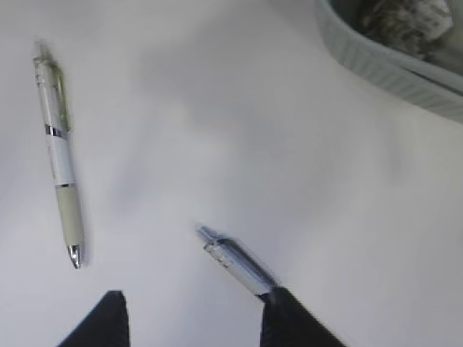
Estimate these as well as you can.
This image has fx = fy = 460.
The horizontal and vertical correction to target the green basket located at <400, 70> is 3 inches to the right and 2 inches up.
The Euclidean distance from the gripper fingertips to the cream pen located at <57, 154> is 8 inches.
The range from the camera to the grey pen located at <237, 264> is 11 inches.
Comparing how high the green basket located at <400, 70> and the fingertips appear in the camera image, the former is higher.
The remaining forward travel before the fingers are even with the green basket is 4 inches.
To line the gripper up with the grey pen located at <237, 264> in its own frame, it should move 1 inch to the right and 3 inches down.
